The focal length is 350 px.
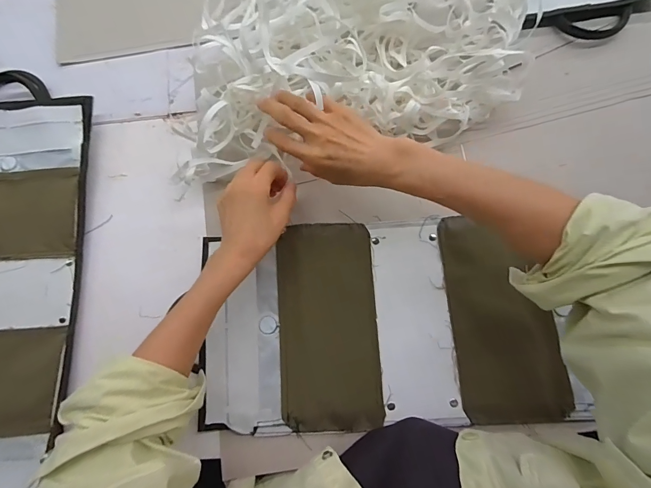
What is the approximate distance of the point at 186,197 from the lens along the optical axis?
481 millimetres

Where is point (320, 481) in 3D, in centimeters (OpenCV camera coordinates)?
(-0.4, 20.4, 29.6)

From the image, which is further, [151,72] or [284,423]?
[151,72]

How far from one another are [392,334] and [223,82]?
1.276ft

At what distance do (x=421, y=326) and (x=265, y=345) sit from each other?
0.20m

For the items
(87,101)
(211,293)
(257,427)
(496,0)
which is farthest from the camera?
(87,101)

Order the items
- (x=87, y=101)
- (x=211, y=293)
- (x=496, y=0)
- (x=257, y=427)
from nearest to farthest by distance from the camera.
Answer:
(x=211, y=293) < (x=257, y=427) < (x=496, y=0) < (x=87, y=101)

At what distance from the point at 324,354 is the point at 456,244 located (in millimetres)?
220

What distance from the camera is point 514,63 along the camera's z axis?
1.447 feet

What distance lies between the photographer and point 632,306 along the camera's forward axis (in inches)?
9.87

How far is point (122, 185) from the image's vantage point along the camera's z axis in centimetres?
48.7

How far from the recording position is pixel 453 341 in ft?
1.40

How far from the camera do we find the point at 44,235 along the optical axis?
46.0cm

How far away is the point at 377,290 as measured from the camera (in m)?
0.44

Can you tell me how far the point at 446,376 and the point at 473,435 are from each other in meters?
0.10

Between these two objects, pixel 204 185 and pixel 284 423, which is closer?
pixel 284 423

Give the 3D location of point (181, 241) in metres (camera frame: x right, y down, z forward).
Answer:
(-0.194, -0.004, 0.467)

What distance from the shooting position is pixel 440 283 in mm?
439

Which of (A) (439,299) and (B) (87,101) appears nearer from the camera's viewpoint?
(A) (439,299)

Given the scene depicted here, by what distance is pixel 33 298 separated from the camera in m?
0.45

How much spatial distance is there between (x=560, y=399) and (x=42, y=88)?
0.81 metres

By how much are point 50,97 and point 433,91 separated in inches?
21.41

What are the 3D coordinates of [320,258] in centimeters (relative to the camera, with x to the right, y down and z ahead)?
(-0.7, 1.9, 44.6)
